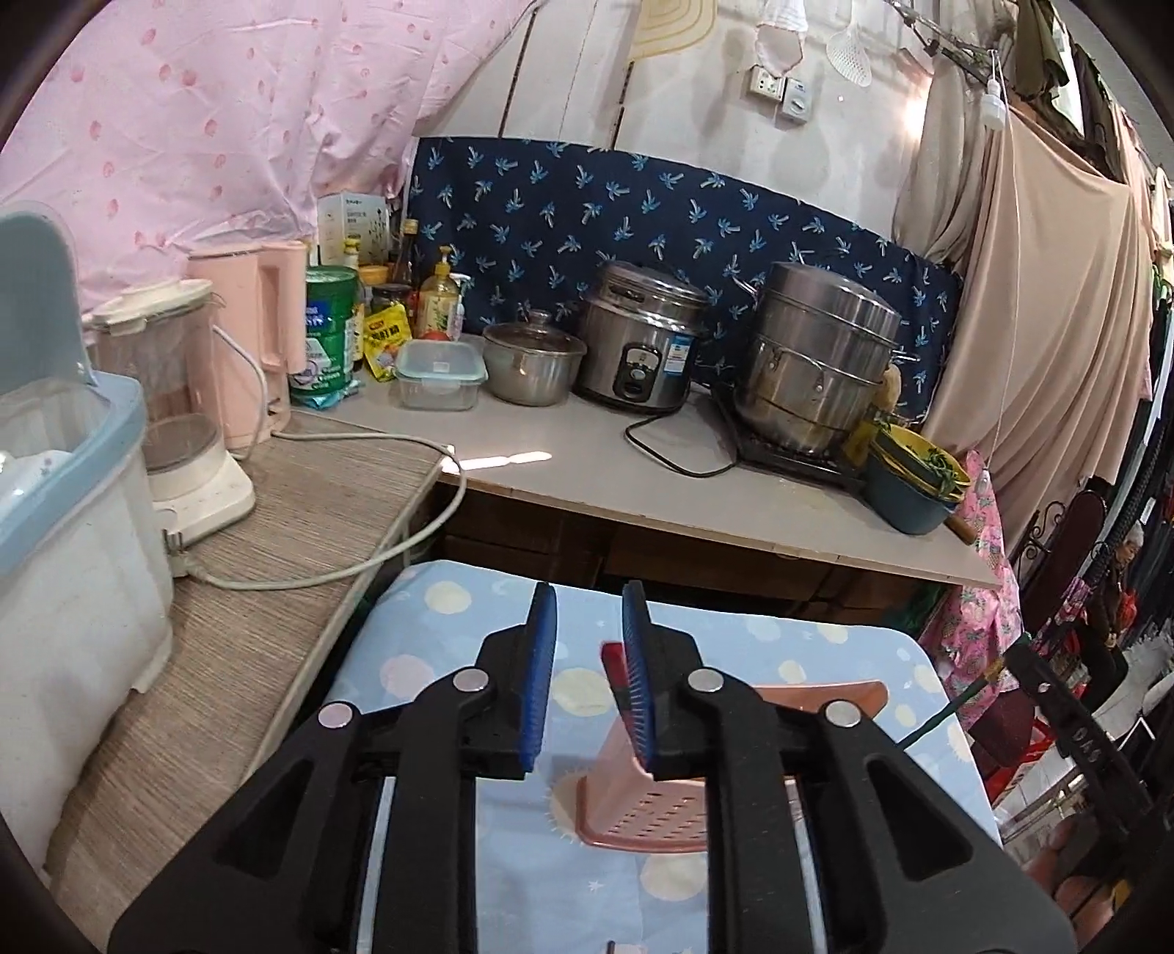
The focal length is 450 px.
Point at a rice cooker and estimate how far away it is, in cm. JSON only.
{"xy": [642, 326], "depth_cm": 75.8}
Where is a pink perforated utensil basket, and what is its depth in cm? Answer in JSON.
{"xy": [625, 809], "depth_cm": 20.3}
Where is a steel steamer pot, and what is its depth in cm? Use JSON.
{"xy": [825, 336], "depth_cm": 65.2}
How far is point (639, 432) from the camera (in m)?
0.788
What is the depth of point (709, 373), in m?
1.101
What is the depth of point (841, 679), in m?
0.413
